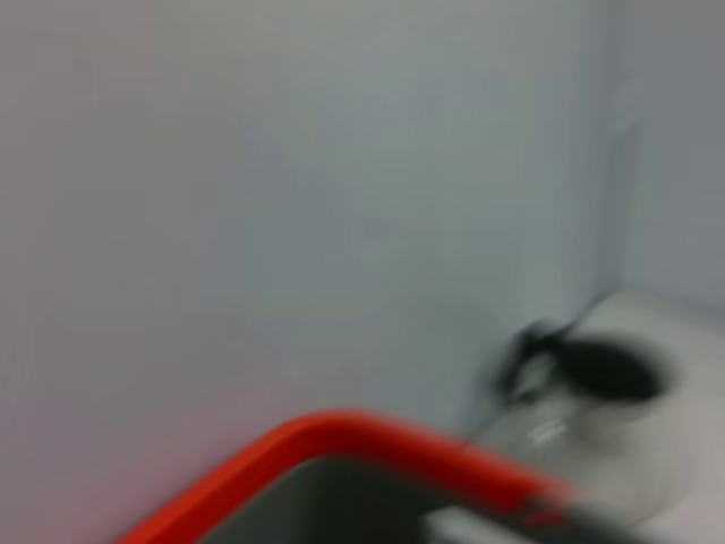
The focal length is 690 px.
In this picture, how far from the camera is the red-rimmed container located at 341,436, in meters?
0.353 meters
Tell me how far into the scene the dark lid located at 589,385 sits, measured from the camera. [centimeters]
52.3 centimeters
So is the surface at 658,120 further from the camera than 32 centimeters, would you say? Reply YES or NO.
YES
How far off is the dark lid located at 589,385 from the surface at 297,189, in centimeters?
29.3 centimeters
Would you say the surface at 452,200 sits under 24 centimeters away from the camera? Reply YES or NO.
NO
